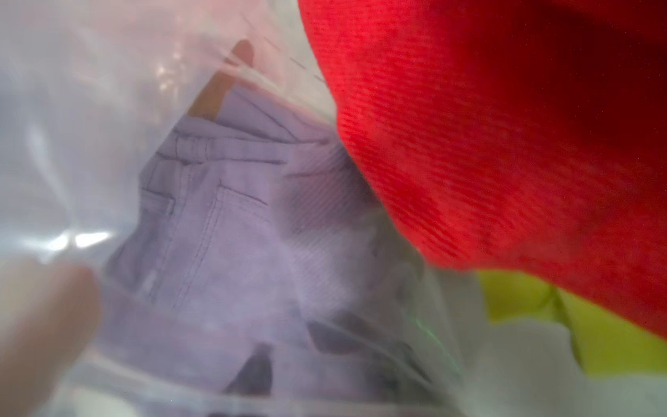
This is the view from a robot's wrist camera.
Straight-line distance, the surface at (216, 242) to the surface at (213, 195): 2cm.
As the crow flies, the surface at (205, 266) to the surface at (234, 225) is 3cm.
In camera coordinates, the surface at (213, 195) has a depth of 13cm.
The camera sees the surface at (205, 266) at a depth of 14cm.
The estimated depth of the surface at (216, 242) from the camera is 13cm.
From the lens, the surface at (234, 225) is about 13cm away.
